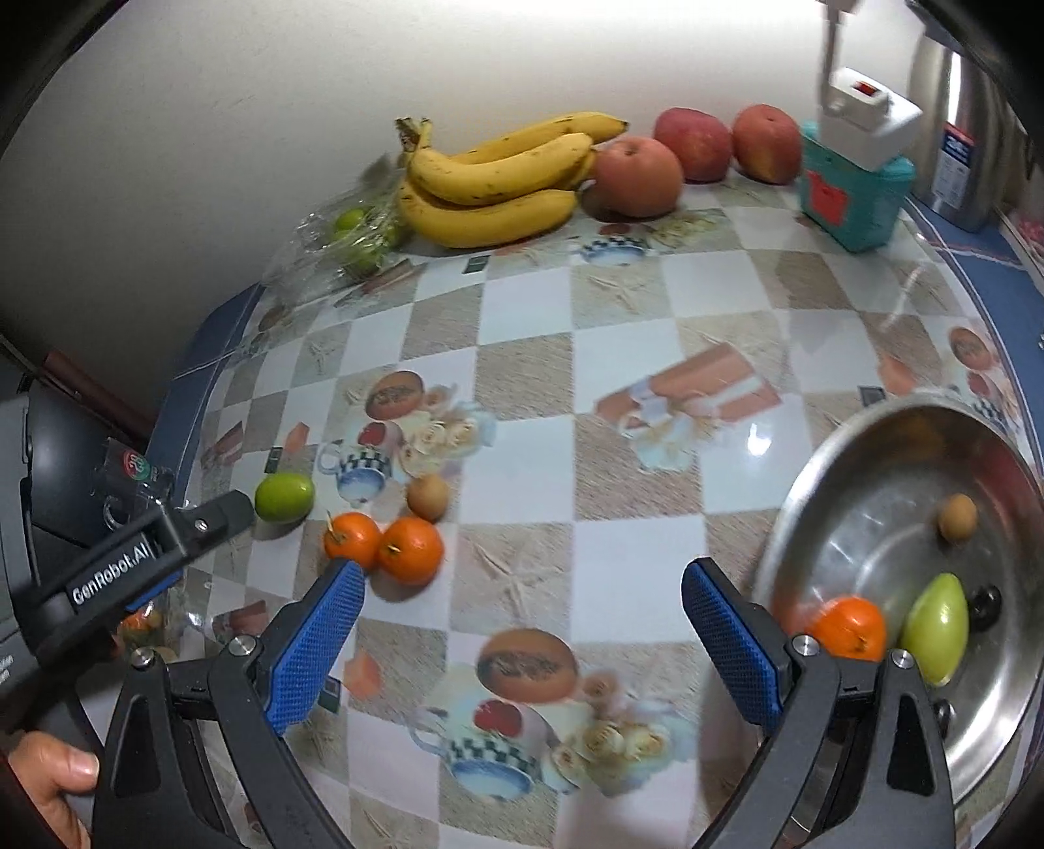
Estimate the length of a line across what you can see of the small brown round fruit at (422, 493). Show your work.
Actual size ≈ 2.6 cm
Edge pixels: (407, 486), (448, 505)
Size in the image = √((448 - 407)² + (505 - 486)²) = 45 px
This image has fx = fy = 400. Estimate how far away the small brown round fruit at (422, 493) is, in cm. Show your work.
Depth = focal length · actual size / size in the image = 400 · 2.6 / 45 = 23.1 cm
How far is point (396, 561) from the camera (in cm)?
19.5
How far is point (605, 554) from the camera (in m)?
0.190
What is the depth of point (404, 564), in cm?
19.5
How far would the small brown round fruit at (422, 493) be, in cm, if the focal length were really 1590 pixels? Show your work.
Depth = focal length · actual size / size in the image = 1590 · 2.6 / 45 = 91.9 cm
